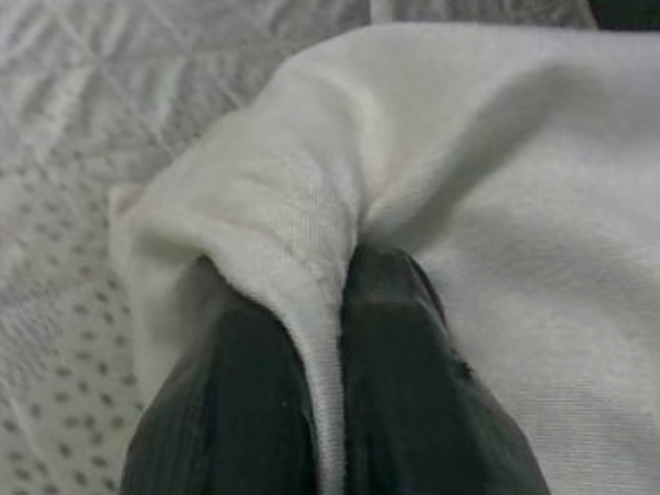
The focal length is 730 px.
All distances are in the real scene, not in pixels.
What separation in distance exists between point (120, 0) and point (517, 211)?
0.618 metres

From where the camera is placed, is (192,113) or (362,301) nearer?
(362,301)

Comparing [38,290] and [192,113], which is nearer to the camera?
[38,290]

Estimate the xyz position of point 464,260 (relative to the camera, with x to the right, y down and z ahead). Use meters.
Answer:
(0.019, 0.002, 0.104)

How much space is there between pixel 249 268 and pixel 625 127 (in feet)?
0.207

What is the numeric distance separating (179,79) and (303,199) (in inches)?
21.65

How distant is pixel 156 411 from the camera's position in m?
0.064

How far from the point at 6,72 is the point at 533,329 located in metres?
0.527

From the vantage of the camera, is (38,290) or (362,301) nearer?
(362,301)

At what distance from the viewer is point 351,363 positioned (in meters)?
0.068

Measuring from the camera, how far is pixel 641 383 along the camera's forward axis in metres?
0.088

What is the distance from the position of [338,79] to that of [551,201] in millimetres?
37

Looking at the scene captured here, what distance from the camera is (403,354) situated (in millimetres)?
67

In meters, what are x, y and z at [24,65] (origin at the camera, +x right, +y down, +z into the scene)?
(-0.238, -0.142, 0.536)

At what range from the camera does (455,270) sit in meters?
0.104

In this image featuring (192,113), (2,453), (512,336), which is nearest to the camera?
(512,336)

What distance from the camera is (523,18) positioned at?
941 mm

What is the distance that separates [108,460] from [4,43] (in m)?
0.347

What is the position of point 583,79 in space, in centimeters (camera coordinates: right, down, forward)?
(3.6, -2.4, 10.7)

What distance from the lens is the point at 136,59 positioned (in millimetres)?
596

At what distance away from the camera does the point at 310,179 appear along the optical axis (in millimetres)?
89

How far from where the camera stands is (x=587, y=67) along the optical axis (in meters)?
0.108

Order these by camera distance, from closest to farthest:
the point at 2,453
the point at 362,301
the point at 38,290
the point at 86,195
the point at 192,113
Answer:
1. the point at 362,301
2. the point at 2,453
3. the point at 38,290
4. the point at 86,195
5. the point at 192,113
